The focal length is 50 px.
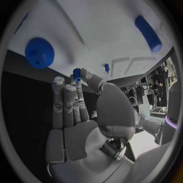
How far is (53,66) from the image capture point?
0.111m

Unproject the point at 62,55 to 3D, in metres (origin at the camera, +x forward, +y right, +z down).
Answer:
(0.088, -0.059, -0.059)

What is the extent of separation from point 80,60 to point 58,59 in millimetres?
52

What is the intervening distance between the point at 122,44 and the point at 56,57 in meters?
0.135

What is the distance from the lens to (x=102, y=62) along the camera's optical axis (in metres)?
0.132

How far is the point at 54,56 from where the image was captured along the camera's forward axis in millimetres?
81

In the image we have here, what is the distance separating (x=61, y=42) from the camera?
6.2cm

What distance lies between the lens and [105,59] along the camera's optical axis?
0.120m

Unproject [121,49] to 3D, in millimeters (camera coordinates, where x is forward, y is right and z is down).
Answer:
(85, 68, -72)

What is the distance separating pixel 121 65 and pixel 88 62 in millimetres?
98

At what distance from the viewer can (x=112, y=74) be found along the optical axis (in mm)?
196

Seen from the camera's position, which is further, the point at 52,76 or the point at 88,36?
the point at 52,76

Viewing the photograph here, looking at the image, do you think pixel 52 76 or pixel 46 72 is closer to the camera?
pixel 46 72

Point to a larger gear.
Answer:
(39,52)

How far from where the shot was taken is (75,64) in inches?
4.95

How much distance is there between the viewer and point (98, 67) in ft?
0.495

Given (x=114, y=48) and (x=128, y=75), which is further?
(x=128, y=75)

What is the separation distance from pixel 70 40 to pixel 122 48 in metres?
0.103
